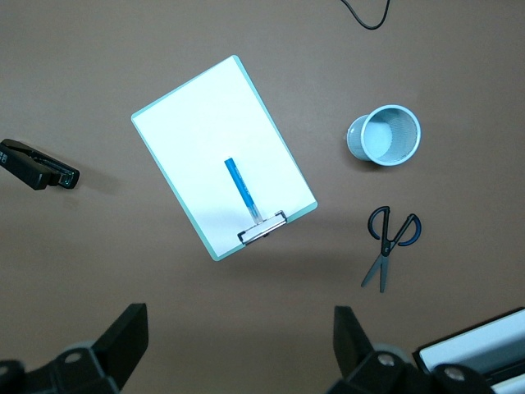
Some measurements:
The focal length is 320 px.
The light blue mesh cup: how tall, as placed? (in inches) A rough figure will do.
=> 4 inches
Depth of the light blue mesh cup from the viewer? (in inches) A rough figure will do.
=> 22 inches
